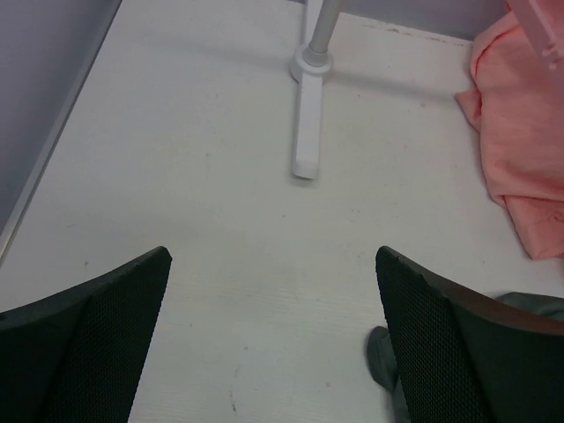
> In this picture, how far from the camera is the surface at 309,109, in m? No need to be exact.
0.45 m.
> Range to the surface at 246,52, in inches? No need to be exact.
20 in.
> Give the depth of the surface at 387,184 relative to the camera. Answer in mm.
452 mm.
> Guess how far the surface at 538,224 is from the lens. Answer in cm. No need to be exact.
44 cm.
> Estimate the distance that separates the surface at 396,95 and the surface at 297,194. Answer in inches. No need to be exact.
9 in.
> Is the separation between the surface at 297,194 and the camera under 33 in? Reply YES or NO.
YES.
